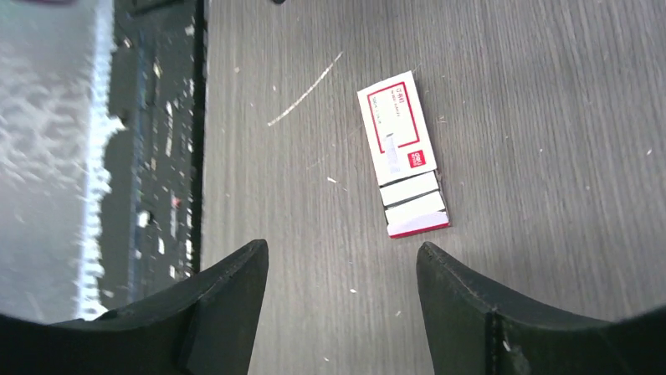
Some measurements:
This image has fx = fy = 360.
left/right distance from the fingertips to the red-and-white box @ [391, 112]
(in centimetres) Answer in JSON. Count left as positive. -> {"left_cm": -3.3}
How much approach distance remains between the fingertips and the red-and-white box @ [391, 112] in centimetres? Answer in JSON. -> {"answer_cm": 11.6}
